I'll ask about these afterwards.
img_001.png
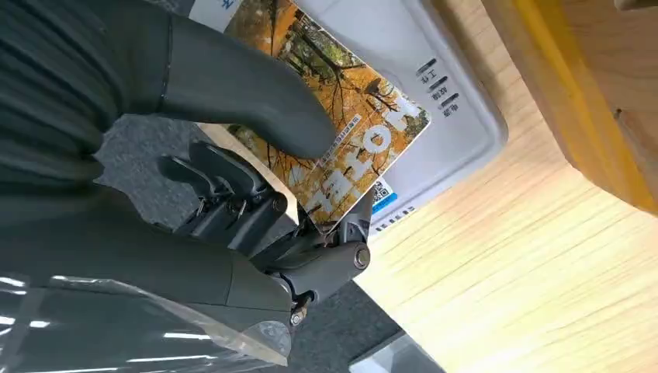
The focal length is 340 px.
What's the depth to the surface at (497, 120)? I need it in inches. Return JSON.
{"result_in": 5.0}
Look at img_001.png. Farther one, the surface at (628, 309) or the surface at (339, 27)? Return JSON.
{"result": "surface at (628, 309)"}
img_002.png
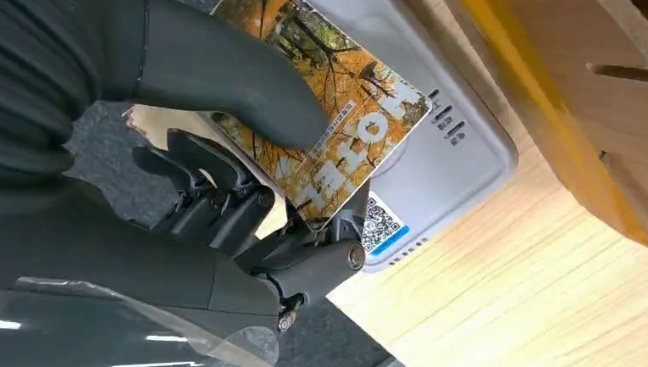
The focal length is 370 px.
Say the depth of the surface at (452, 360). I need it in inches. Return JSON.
{"result_in": 8.1}
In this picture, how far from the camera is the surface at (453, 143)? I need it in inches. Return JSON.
{"result_in": 5.6}
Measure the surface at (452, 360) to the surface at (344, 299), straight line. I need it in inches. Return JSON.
{"result_in": 2.9}
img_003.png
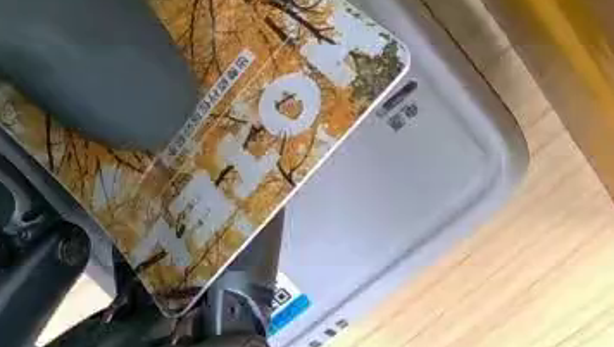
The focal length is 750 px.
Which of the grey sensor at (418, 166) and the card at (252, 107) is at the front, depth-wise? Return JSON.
{"result": "card"}
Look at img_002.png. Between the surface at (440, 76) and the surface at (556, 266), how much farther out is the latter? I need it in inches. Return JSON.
{"result_in": 1.9}
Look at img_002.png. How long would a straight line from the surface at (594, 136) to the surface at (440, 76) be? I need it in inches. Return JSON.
{"result_in": 2.2}
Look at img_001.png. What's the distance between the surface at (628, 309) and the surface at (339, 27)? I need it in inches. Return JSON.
{"result_in": 8.4}
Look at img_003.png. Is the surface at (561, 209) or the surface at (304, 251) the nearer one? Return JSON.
{"result": "surface at (304, 251)"}
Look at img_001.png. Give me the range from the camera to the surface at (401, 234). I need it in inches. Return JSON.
{"result_in": 7.0}
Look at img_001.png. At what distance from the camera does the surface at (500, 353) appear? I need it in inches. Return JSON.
{"result_in": 8.1}
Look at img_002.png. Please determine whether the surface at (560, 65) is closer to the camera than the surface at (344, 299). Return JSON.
{"result": true}
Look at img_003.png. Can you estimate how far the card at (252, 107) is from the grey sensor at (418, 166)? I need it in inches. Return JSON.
{"result_in": 1.5}
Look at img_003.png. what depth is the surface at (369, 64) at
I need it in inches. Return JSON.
{"result_in": 4.7}
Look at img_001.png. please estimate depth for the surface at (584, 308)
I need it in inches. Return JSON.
{"result_in": 7.3}
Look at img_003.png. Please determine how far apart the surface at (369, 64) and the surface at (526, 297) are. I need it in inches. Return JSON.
{"result_in": 3.5}
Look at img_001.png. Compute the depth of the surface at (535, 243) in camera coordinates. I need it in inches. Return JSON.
{"result_in": 6.8}
